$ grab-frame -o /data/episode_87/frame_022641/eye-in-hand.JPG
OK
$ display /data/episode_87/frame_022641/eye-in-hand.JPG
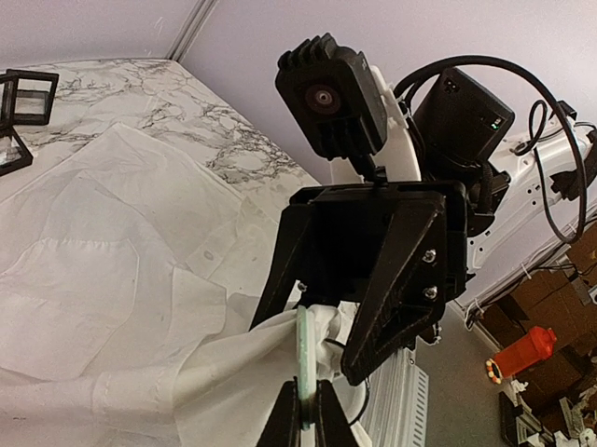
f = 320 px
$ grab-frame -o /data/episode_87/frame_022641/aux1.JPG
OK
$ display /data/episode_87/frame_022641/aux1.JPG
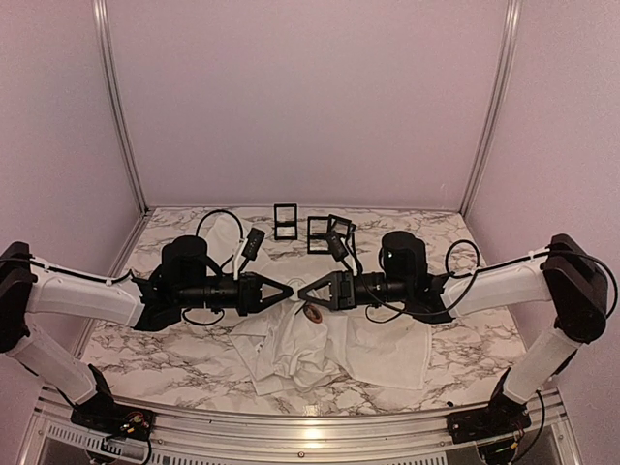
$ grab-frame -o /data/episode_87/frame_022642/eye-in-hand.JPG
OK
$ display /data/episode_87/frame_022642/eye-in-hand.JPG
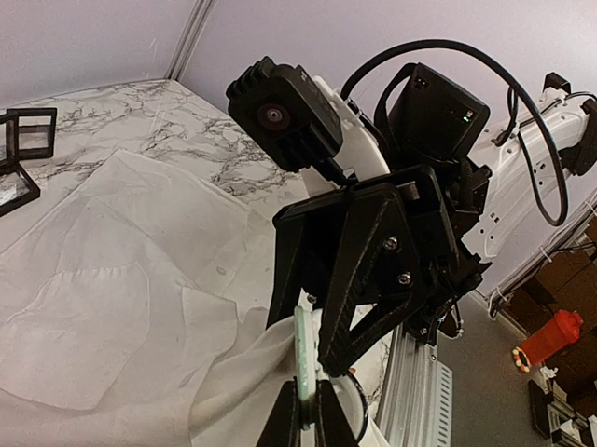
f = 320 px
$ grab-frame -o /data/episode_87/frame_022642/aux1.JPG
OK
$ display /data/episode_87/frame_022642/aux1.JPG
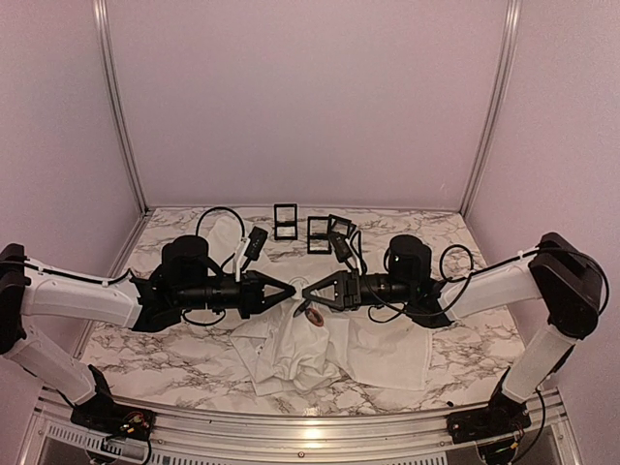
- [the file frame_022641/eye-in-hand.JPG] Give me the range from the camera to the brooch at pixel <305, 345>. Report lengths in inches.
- Estimated at 3.4 inches.
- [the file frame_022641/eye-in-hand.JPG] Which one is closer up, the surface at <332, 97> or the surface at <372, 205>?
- Closer: the surface at <332, 97>
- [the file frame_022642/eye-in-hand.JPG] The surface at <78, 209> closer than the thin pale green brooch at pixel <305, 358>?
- no
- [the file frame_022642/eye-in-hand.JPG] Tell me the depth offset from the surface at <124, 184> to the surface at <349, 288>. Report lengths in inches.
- Just about -9.8 inches.
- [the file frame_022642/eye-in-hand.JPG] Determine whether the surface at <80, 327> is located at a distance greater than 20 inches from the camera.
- no
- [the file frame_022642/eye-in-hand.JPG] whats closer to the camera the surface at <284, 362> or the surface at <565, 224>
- I'd say the surface at <284, 362>.
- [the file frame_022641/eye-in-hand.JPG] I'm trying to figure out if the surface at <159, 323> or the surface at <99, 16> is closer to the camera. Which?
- Looks like the surface at <159, 323>.
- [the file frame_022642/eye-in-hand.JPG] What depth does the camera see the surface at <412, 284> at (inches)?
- 5.8 inches from the camera.
